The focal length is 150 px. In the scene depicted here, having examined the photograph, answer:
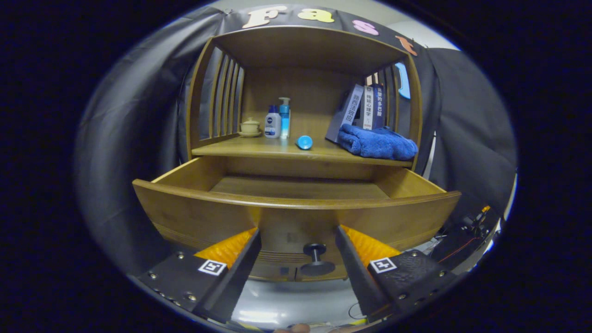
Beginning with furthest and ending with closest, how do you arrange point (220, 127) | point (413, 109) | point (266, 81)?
point (266, 81), point (220, 127), point (413, 109)

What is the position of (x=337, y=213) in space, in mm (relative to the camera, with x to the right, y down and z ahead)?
(35, 44, 135)

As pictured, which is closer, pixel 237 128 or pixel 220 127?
pixel 220 127

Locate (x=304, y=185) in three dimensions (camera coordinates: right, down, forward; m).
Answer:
(0.013, 0.040, 0.435)

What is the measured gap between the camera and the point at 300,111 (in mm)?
592

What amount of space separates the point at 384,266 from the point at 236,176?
1.534 ft

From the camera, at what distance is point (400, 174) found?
0.327 meters

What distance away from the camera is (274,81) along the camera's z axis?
1.750ft

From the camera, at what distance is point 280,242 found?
14.7cm

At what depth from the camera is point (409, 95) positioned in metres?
0.599

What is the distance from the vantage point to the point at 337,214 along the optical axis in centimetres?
13.5

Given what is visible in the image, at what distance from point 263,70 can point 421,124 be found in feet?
2.121

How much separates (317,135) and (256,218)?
56.4 cm

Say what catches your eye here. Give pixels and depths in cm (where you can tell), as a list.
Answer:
- folded blue towel (377, 142): 28.1 cm
- small lidded cup (250, 126): 51.2 cm
- countertop (273, 149)
- blue pump bottle (284, 118): 53.1 cm
- wooden drawer (194, 217): 13.6 cm

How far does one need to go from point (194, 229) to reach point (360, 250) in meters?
0.185

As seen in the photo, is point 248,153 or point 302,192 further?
point 302,192

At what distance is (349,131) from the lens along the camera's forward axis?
0.347 metres

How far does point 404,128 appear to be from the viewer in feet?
2.254
